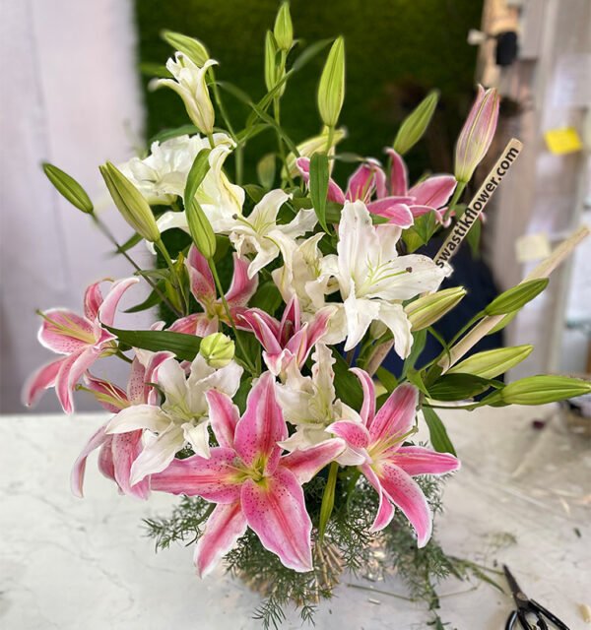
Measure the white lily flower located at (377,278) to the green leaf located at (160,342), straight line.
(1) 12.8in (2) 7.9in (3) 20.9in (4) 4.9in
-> (2) 7.9in
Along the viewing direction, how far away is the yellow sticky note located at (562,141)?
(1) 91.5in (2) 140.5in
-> (1) 91.5in
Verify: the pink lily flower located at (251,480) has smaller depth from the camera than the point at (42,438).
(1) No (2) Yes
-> (2) Yes
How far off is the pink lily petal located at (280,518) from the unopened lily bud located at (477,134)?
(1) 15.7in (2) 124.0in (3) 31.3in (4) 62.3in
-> (1) 15.7in
